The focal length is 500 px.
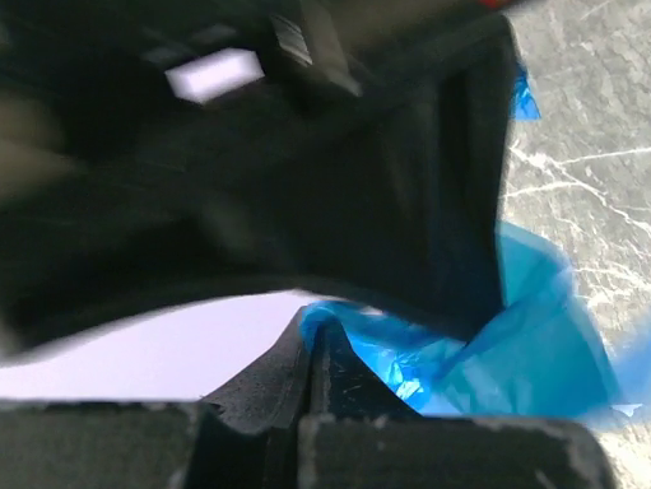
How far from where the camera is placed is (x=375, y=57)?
6.9cm

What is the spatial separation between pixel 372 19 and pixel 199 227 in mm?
38

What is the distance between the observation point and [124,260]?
0.065 metres

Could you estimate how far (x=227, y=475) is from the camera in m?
0.043

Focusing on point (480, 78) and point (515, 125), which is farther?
point (515, 125)

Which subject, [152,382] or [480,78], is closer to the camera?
[480,78]

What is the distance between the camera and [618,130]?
15.82 inches

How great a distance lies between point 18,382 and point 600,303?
55.2 centimetres

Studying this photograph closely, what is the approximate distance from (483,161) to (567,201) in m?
0.384

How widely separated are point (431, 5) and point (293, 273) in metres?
0.045

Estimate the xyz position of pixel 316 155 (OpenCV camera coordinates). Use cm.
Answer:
(-0.1, -1.5, 8.5)

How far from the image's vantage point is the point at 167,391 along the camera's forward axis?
55.0 centimetres

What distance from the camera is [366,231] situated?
0.318 feet

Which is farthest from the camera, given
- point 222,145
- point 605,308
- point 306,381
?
point 605,308

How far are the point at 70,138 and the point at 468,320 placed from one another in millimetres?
98

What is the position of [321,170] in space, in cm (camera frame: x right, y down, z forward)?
(-0.1, -1.3, 8.7)

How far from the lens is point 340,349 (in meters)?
0.109

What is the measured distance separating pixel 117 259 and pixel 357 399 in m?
0.043

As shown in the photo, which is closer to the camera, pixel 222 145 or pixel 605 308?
pixel 222 145

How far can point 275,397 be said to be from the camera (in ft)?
0.271

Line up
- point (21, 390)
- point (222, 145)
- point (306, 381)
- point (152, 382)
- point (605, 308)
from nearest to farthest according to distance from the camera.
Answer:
1. point (222, 145)
2. point (306, 381)
3. point (605, 308)
4. point (21, 390)
5. point (152, 382)

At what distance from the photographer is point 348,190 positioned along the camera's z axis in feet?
0.302

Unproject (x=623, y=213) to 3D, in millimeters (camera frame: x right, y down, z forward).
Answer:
(245, -26, 401)
